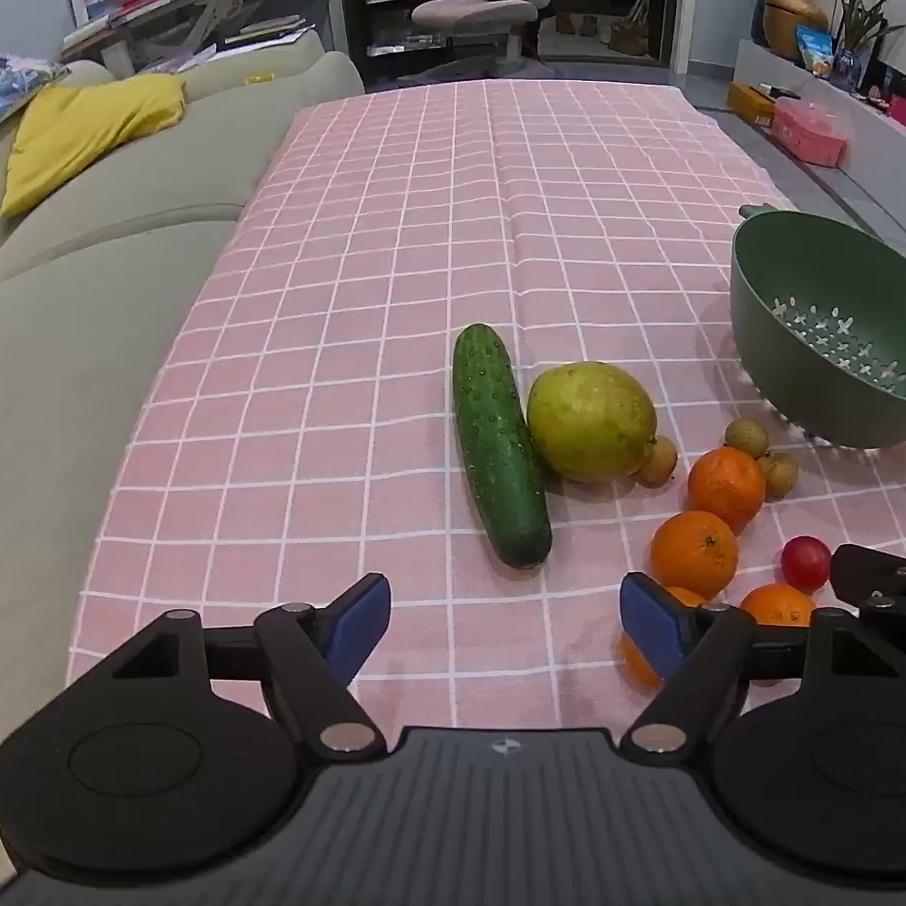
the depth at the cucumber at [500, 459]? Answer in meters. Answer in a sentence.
Looking through the camera, the cucumber at [500, 459] is about 0.261 m away.
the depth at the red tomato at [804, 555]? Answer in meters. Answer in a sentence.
Looking through the camera, the red tomato at [804, 555] is about 0.242 m away.
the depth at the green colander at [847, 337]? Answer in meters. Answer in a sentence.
Looking through the camera, the green colander at [847, 337] is about 0.364 m away.
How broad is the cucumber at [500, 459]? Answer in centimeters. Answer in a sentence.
In reality, the cucumber at [500, 459] is 3.6 cm wide.
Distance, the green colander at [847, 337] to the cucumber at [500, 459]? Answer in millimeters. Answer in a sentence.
Taking depth into account, the green colander at [847, 337] and the cucumber at [500, 459] are 318 mm apart.
